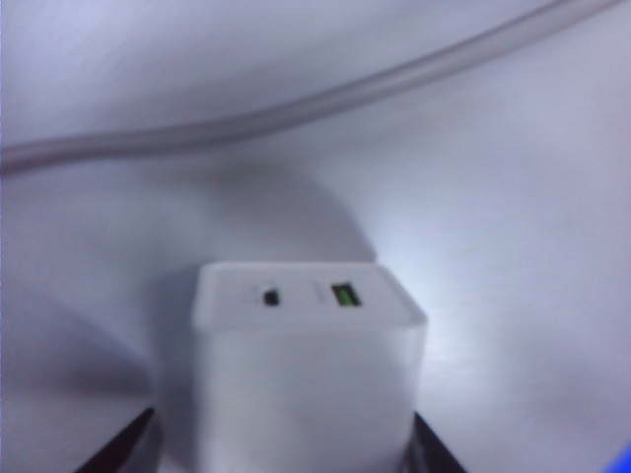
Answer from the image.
(1) between pixel (87,159) and pixel (594,202) which is further from camera
Solution: pixel (594,202)
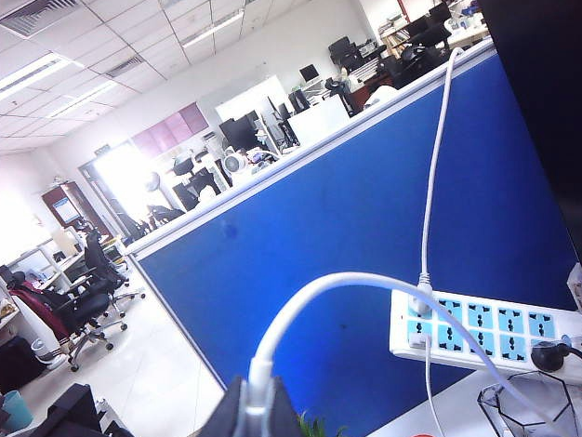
(2) between pixel (495,31) and pixel (15,49) which is further from camera
Solution: pixel (15,49)
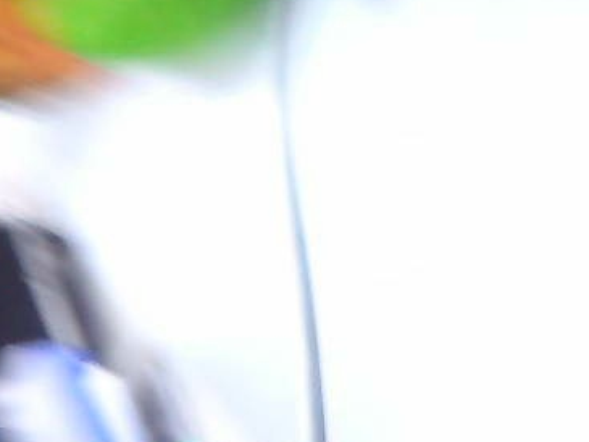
(3) between pixel (228,362) and pixel (334,192) which is further from camera
Solution: pixel (228,362)
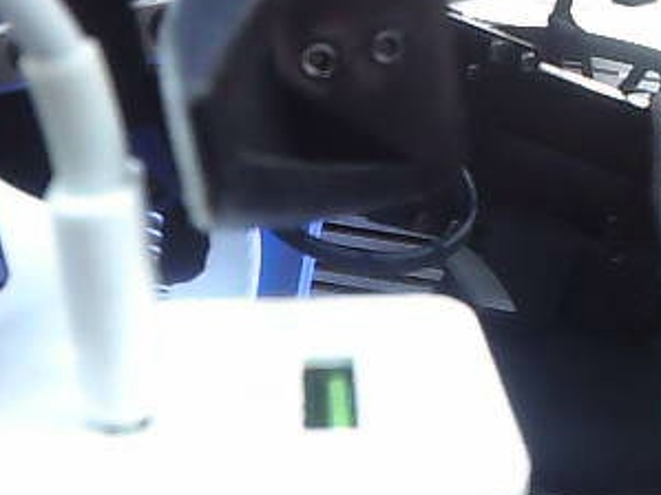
(4) between pixel (414,69) and pixel (544,138) which is further from camera
Solution: pixel (544,138)
